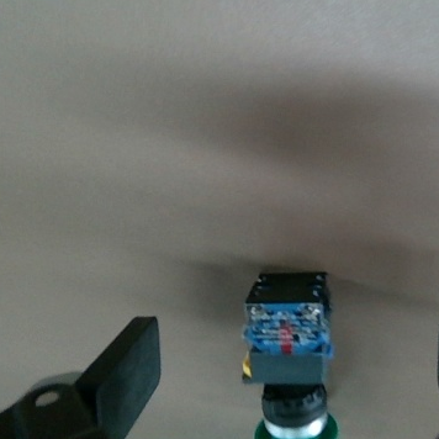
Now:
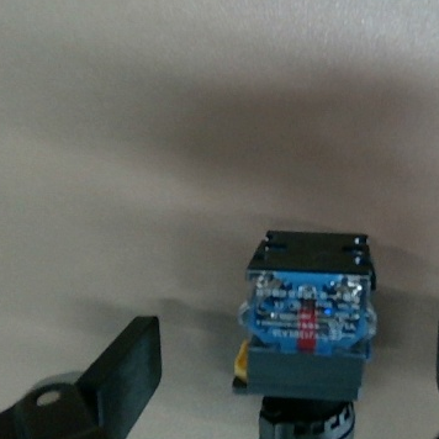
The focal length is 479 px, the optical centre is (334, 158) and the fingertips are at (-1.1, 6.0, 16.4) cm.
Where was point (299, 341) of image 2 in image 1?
[281, 347]
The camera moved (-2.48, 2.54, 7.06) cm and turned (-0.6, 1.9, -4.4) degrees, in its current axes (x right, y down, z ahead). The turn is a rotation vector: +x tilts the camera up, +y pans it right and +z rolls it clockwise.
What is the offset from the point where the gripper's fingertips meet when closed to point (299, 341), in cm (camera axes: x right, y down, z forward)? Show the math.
Same point in image 1: (281, 347)
Lens distortion: small
Without the rotation = (281, 347) rotated by (0.6, -1.9, 4.4) degrees = (251, 337)
Disparity in x = 251 - 299 = -48 px
Pixels from centre = 251 - 334 = -83 px
Depth = (focal length * move right - pixels from centre * move ahead) / disparity = (479 * (-2.48) - (-83) * 7.06) / (-48) = (-1187.92 - (-585.98)) / (-48) = -601.94 / (-48) = 12.5 cm
Right of the camera = (x - centre x) * depth / focal length = (299 - 334) * 12.5 / 479 = -0.9 cm
Down from the camera = (y - centre y) * depth / focal length = (341 - 158) * 12.5 / 479 = 4.8 cm
From the fingertips = (right, down, depth) - fingertips = (-0.9, 4.8, 12.5) - (-1.1, 6.0, 16.4) = (0.2, -1.2, -3.9) cm
Is that point where the fingertips would close? maybe
